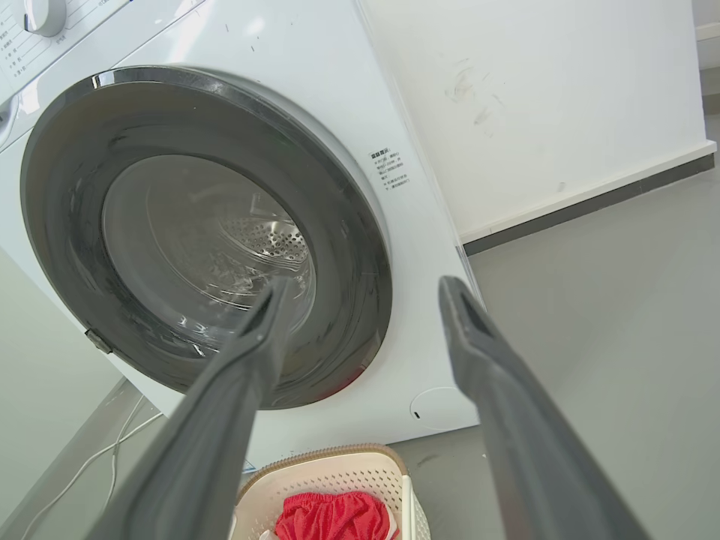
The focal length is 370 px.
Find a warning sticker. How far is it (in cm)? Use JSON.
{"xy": [386, 158], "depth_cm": 42.2}
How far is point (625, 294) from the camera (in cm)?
76.7
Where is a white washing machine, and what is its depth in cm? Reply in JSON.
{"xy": [166, 139], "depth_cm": 39.9}
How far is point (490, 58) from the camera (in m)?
0.883
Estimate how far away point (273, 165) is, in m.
0.382
